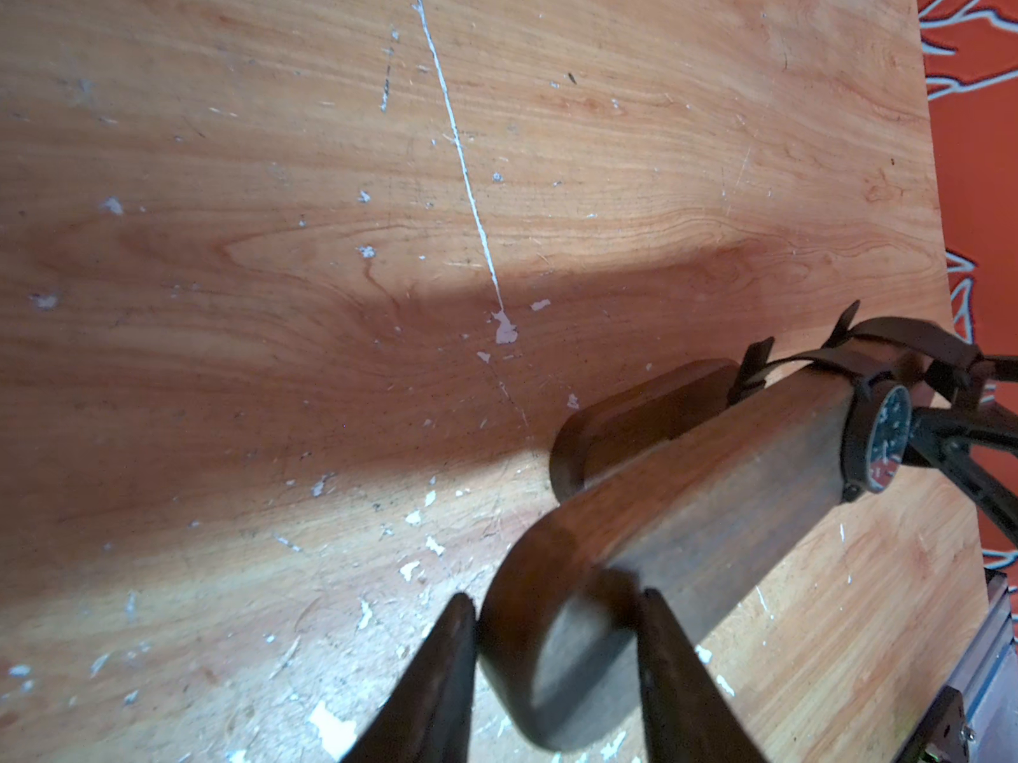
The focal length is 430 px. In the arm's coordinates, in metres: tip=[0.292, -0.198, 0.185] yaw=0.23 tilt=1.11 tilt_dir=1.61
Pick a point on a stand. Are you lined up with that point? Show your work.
Stand: pixel (716, 488)
Spot straight below the gripper: (554, 611)
Error right in the picture ≈ 0.040 m
Error up in the picture ≈ 0.027 m
Picture right, in the arm's axes = (cos(yaw), sin(yaw)) = (cos(0.23), sin(0.23)) = (0.974, 0.228)
Picture up, in the arm's axes = (-sin(yaw), cos(yaw)) = (-0.228, 0.974)
Move = error right × picture right + error up × picture up = 0.040 × (0.974, 0.228) + 0.027 × (-0.228, 0.974) = (0.033, 0.035) m
Target = tip + move = (0.292, -0.198) + (0.033, 0.035) = (0.325, -0.163) m
Distance to move = √(0.033² + 0.035²) = 0.048 m
Lined up (within 0.02 m)? 0.048 ≥ 0.02, so no
